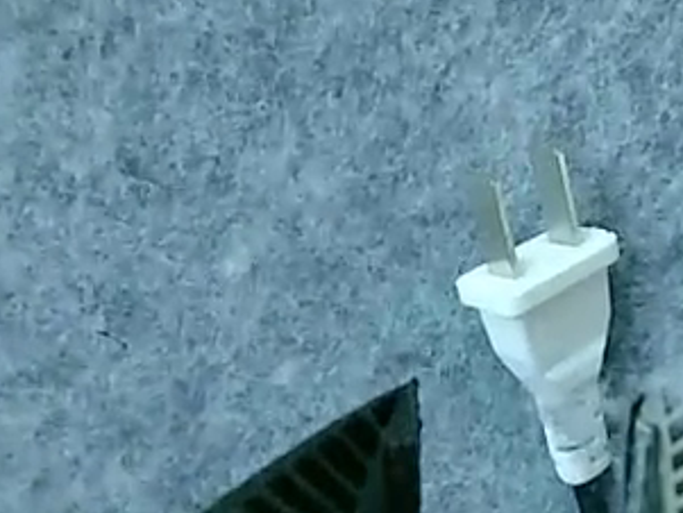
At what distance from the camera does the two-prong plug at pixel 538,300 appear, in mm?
about 142mm
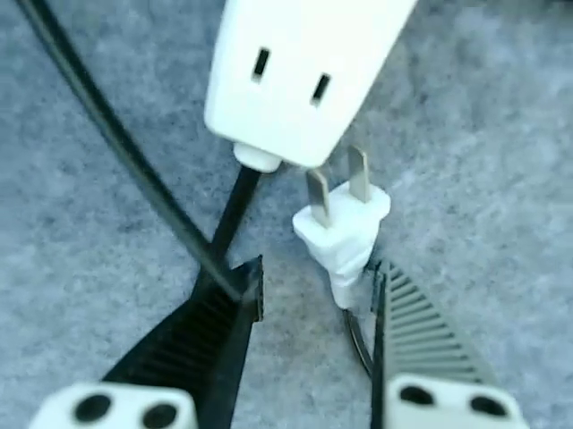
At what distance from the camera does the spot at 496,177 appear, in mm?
about 106mm
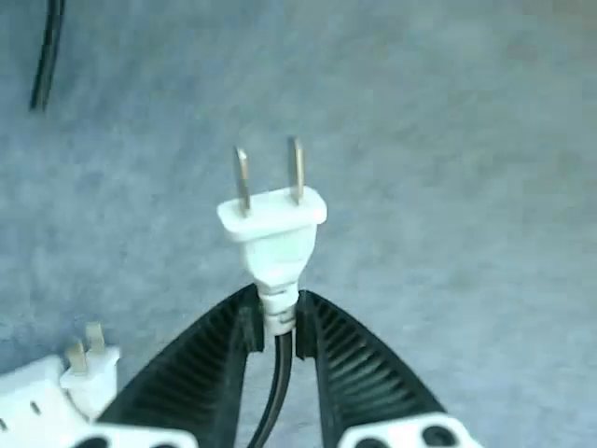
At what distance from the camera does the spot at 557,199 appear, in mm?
about 273mm
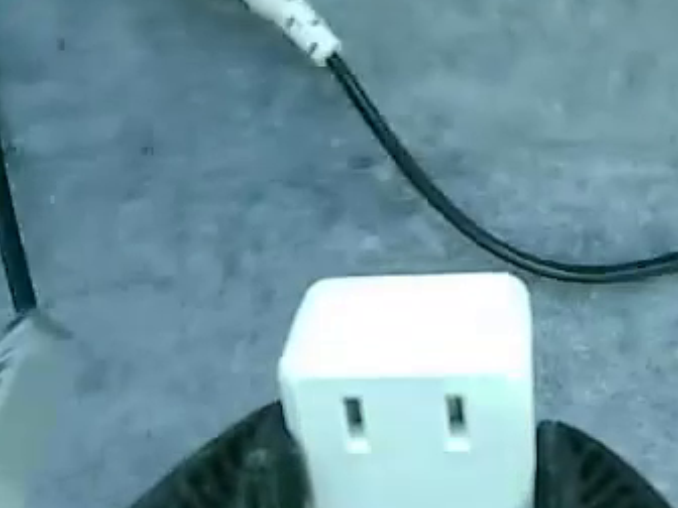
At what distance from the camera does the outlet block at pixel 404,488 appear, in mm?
about 119mm
